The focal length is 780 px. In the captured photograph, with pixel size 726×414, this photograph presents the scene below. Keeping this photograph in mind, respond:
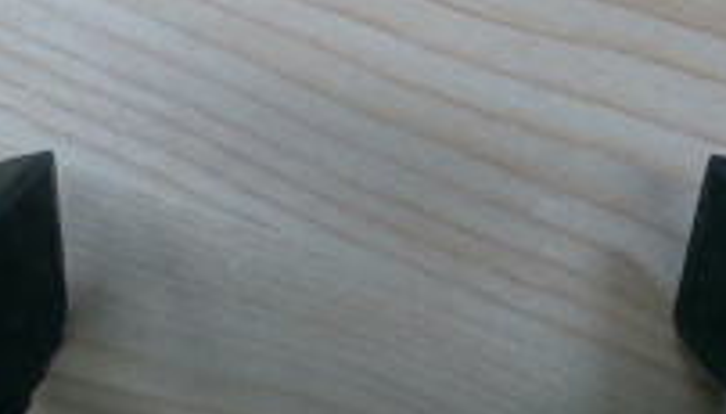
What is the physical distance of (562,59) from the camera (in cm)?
12.5

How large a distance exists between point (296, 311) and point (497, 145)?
39 millimetres

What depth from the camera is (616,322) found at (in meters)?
0.110

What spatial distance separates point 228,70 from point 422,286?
0.045 metres

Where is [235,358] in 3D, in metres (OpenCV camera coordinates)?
(-0.017, 0.020, 0.105)

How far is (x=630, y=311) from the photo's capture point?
11.1 centimetres

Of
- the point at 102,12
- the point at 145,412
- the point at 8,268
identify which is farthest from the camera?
the point at 102,12

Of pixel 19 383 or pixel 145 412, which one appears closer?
pixel 19 383

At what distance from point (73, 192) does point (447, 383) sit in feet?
0.195

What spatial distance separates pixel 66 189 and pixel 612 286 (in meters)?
0.079

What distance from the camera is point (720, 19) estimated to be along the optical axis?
130 millimetres

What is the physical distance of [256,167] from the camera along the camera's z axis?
4.51 inches

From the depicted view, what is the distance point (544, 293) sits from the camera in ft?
0.365

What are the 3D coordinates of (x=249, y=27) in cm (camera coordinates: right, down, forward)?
(-1.8, -2.9, 12.4)

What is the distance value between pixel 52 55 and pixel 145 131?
0.069 feet

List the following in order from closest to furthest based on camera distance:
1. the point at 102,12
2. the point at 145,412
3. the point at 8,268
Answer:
the point at 8,268 < the point at 145,412 < the point at 102,12

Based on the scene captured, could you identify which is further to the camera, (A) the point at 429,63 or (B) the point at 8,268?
(A) the point at 429,63

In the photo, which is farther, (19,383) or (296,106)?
(296,106)

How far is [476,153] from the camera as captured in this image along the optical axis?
0.118 m

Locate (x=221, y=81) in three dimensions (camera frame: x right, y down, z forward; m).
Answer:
(-0.022, -0.020, 0.119)

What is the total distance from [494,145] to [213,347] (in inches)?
1.98

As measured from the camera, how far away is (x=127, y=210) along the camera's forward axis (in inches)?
4.38

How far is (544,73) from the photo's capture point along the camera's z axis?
12.4 centimetres
